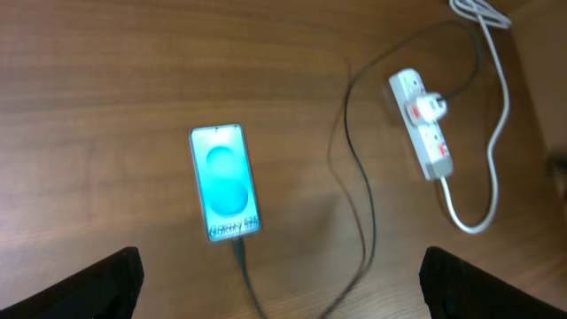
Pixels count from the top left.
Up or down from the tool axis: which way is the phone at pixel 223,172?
Down.
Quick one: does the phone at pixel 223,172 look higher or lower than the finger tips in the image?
Higher.
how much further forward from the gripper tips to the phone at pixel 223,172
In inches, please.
10.3 in.
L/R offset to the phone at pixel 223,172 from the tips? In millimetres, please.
79 mm to the left.
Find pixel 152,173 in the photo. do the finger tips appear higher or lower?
Lower.
